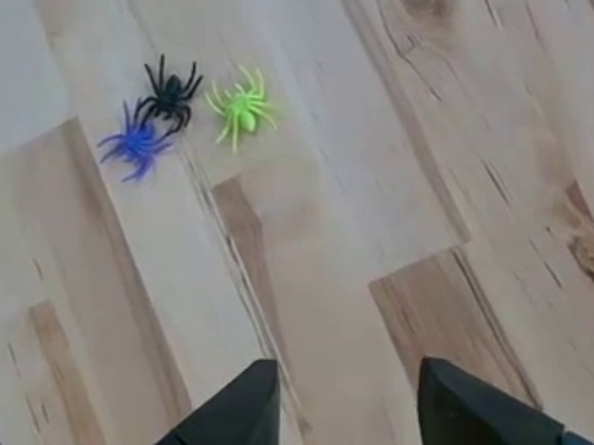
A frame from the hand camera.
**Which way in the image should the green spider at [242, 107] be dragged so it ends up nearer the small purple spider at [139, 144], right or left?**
left

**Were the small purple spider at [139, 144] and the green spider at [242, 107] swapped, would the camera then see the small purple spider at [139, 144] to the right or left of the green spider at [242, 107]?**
right

